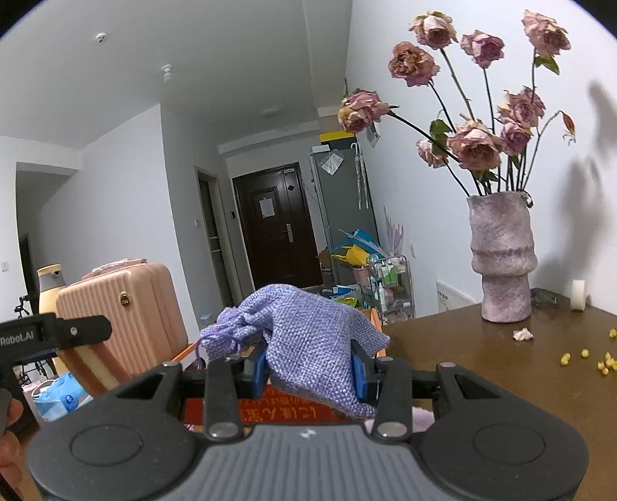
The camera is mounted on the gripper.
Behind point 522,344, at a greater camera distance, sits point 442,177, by 73.7 cm.
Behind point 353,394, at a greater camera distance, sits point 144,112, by 223.2 cm.
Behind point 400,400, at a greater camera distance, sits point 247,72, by 220.3 cm.
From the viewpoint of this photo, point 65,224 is 254.8 cm away.
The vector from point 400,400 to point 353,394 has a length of 3.6 cm.
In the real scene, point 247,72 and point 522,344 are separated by 304.0 cm, point to point.
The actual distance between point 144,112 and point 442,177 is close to 298.5 cm.
